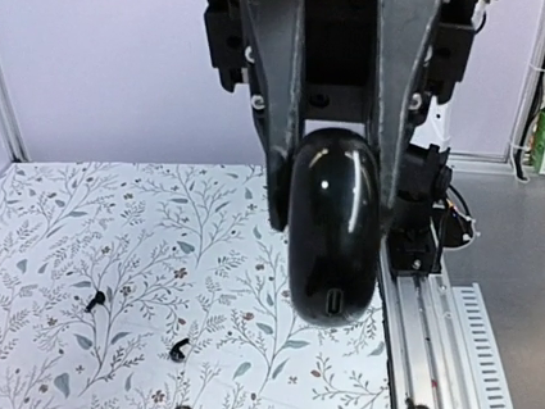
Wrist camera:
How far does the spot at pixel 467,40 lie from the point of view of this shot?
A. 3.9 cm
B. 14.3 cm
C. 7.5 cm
B

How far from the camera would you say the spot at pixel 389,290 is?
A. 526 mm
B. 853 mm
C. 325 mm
A

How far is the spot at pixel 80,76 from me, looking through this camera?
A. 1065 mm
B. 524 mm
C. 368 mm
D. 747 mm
D

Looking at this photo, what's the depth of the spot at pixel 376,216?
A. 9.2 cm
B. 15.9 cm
A

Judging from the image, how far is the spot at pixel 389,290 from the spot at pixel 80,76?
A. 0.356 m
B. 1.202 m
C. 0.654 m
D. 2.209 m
C

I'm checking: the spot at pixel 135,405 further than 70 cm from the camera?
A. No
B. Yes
A

